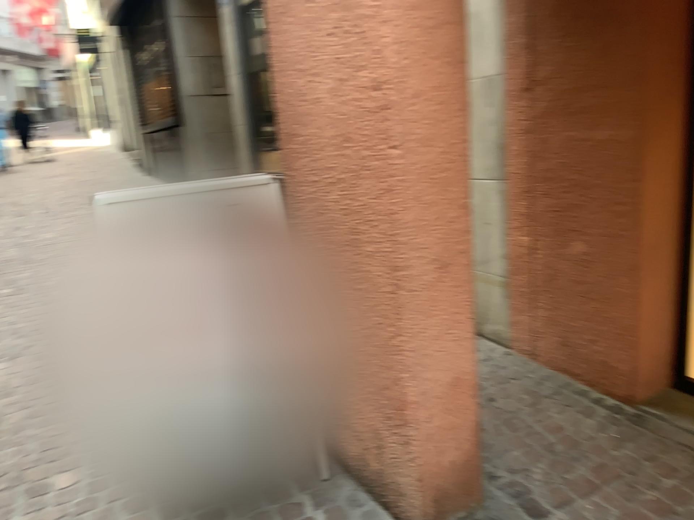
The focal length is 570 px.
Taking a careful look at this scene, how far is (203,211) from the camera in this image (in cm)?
206

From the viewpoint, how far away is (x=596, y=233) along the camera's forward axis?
2400 millimetres

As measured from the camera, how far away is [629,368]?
2467mm

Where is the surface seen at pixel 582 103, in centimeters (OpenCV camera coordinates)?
(98, -64, 234)

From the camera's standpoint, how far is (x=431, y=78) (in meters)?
1.62

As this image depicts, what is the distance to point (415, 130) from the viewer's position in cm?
163

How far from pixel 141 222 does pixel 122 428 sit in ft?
3.71

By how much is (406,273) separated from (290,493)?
978mm

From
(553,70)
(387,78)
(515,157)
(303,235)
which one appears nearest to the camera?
(387,78)

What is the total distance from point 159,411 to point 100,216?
0.70 meters

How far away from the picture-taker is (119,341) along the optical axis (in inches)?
77.0

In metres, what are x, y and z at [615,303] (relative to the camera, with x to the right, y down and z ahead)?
(1.16, 0.18, 2.42)

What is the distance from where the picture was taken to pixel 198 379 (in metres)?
2.02

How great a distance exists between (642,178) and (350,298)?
1.31 metres

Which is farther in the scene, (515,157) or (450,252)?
(515,157)

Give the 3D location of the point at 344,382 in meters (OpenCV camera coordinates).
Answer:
(0.01, 0.42, 1.97)

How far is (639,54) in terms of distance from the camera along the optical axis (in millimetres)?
2209

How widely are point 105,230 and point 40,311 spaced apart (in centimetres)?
272

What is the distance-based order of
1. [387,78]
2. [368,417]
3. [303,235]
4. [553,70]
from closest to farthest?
[387,78]
[368,417]
[303,235]
[553,70]

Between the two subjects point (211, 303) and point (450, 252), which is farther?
point (211, 303)

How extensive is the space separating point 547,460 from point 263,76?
1768 millimetres

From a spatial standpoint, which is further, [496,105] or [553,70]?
[496,105]

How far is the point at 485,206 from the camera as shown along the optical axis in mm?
2918
